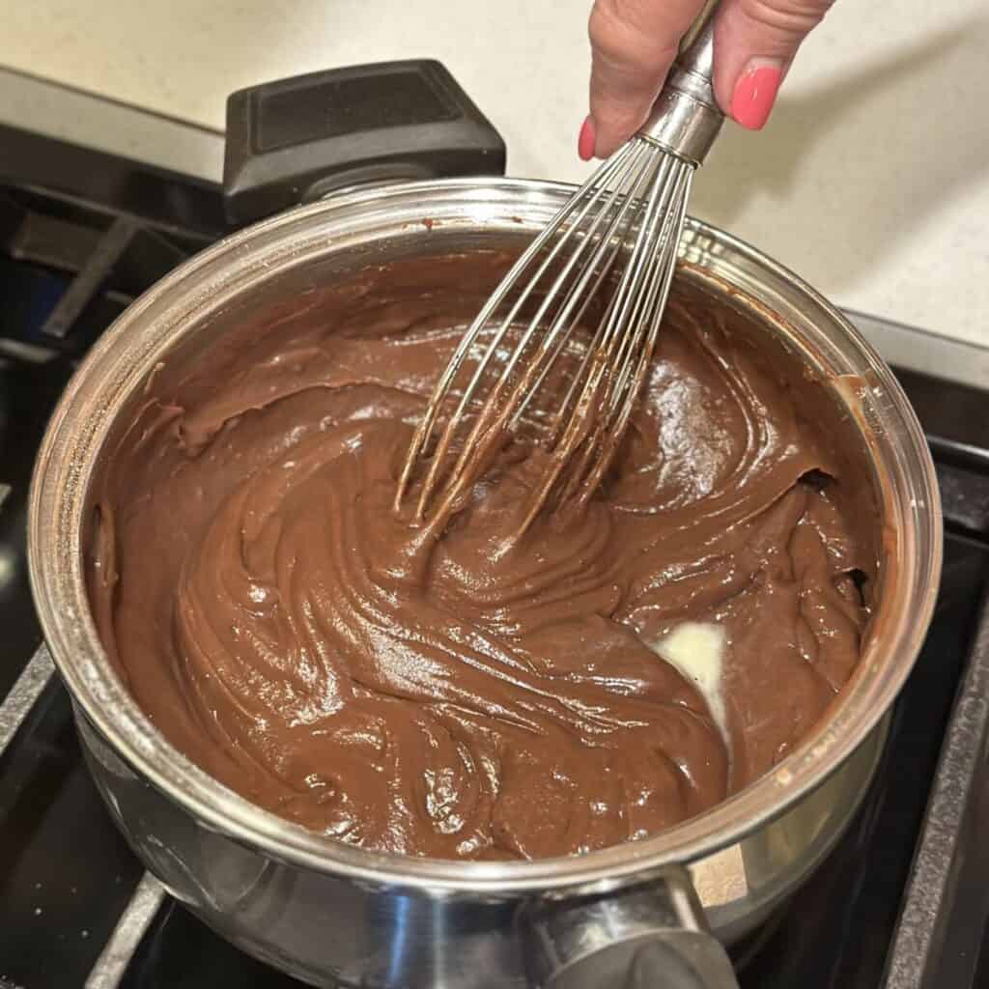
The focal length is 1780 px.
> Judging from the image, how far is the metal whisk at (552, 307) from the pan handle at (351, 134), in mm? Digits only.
68
